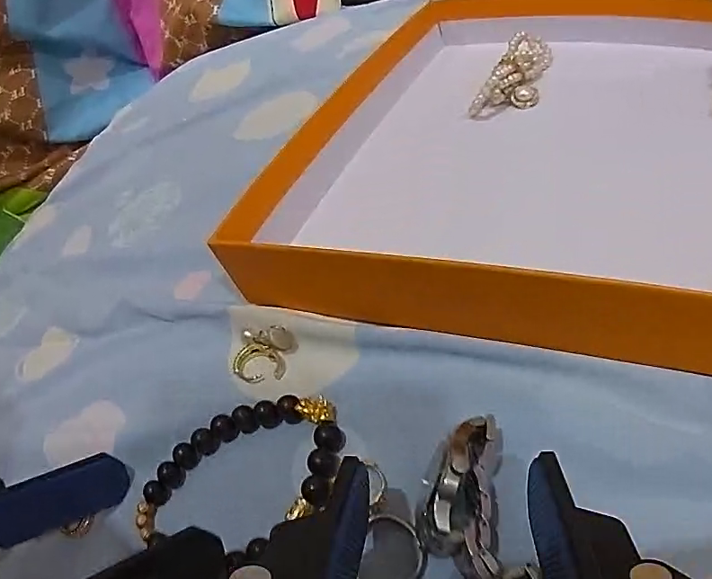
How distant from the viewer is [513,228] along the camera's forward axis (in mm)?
184

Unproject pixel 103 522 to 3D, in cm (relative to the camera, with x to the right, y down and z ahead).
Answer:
(-9.0, 7.7, 16.6)

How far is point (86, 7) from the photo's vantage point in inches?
21.34

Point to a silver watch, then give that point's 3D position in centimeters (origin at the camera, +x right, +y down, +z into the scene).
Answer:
(476,512), at (2.7, 5.2, 12.1)

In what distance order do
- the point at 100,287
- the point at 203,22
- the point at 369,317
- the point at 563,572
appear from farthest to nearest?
the point at 203,22, the point at 100,287, the point at 369,317, the point at 563,572

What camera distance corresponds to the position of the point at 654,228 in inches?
6.38

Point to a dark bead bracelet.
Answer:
(257, 441)

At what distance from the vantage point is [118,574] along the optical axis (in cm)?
10.6

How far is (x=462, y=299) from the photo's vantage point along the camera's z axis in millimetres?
146

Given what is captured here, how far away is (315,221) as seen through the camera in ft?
0.742

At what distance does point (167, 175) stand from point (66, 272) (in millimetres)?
81

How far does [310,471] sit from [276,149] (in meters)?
0.186

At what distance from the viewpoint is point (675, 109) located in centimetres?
20.0

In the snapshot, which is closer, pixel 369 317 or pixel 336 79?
pixel 369 317

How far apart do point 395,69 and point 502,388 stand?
0.618 feet

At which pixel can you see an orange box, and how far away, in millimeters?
[535, 307], 134 millimeters

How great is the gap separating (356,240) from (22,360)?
0.188m

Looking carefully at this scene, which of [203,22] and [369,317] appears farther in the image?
[203,22]

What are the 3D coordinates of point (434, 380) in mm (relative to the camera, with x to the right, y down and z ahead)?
(22, 26, 155)

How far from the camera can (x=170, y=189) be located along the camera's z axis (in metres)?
0.301
